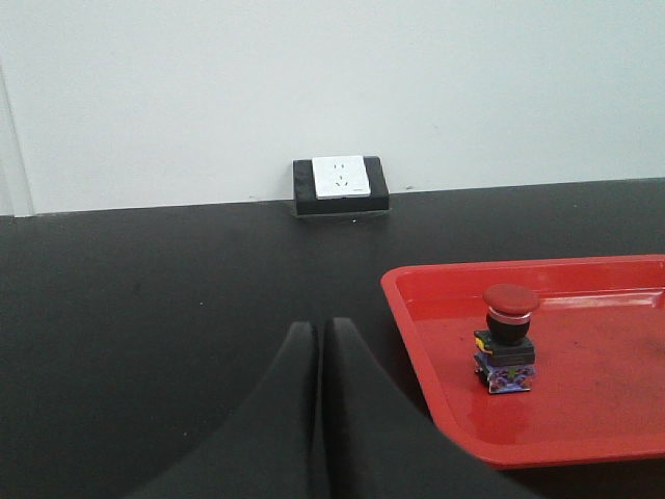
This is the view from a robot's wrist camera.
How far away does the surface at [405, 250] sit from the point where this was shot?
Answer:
66.2 centimetres
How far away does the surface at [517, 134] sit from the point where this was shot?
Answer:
88.6 centimetres
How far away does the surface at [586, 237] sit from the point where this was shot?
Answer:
68.0 centimetres
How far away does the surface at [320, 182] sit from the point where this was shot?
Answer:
81.3 centimetres
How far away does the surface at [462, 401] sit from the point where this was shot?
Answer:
38.1 centimetres
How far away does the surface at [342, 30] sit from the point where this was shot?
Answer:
79.3 centimetres
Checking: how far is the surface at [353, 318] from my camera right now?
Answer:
50.2 centimetres
